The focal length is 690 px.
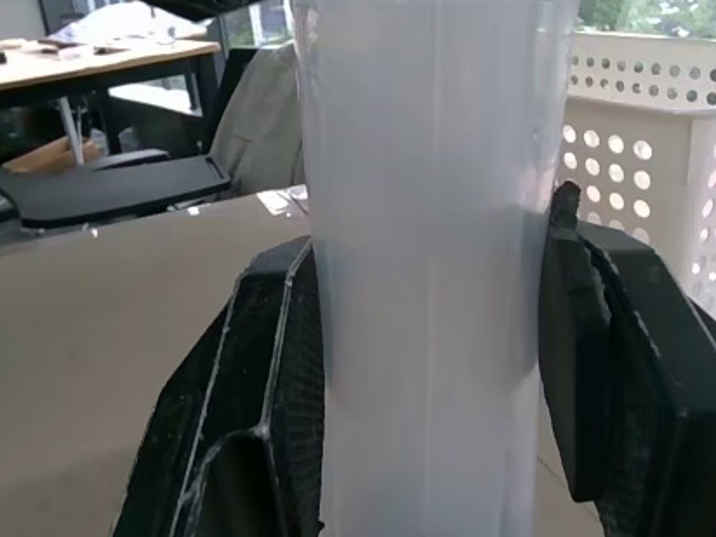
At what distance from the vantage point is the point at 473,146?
0.077 m

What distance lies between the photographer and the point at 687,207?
0.299 m

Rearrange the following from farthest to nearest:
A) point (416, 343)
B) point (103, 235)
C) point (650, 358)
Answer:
point (103, 235) → point (416, 343) → point (650, 358)

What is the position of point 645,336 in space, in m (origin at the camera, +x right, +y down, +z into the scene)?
(0.027, 0.006, 0.065)

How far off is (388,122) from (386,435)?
4.3cm

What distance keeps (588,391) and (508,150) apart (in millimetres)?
28

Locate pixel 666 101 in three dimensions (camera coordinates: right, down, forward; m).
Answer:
(0.208, -0.112, 0.452)

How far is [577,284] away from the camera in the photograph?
0.245 feet

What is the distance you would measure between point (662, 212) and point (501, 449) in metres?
0.253

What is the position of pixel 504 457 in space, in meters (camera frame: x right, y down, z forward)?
(0.020, 0.026, 0.096)

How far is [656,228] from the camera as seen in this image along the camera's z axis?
319mm

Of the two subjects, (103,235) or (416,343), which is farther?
(103,235)

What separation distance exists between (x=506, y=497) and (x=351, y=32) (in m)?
0.067

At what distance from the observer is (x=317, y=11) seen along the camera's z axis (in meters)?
0.077

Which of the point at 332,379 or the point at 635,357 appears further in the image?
the point at 332,379

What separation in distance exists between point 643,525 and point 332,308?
43 mm

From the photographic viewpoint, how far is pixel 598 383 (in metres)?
0.070

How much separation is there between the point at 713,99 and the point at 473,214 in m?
0.417

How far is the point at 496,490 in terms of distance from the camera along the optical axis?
0.097 metres

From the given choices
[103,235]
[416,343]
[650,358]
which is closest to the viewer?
[650,358]

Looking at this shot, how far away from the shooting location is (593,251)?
0.269 feet

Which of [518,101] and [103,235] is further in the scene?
[103,235]

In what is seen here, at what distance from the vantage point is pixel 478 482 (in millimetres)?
96
